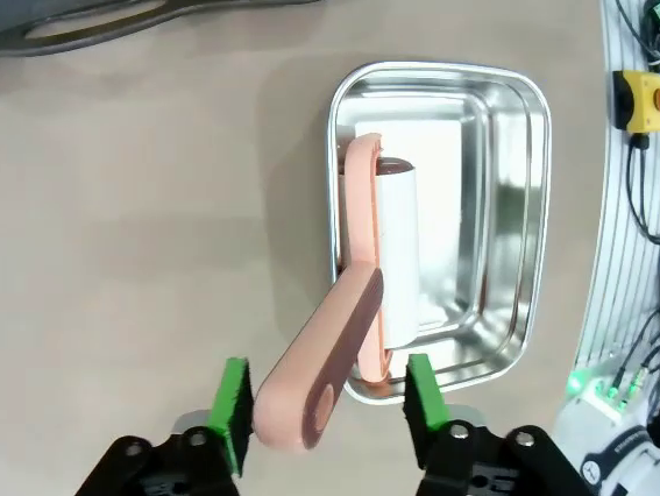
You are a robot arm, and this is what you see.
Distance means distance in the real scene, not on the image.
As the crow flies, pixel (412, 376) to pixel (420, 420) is 19 mm.
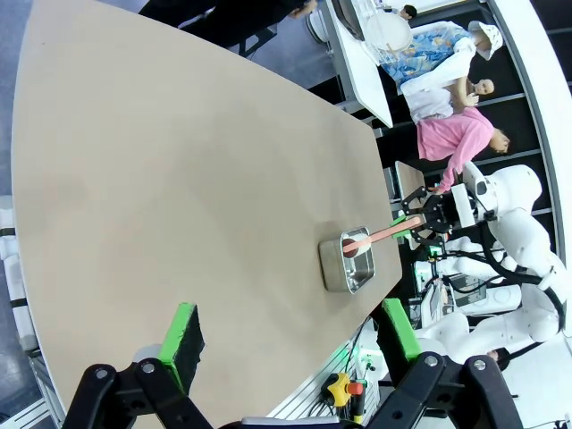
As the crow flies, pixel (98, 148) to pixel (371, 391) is 1257 mm.
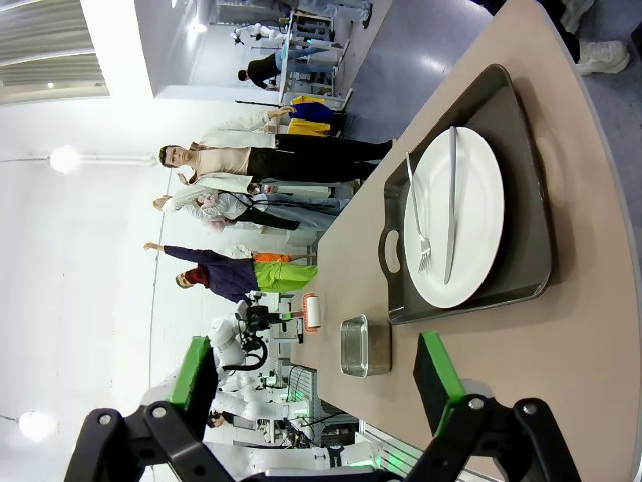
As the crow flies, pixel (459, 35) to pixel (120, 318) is 5553 mm.
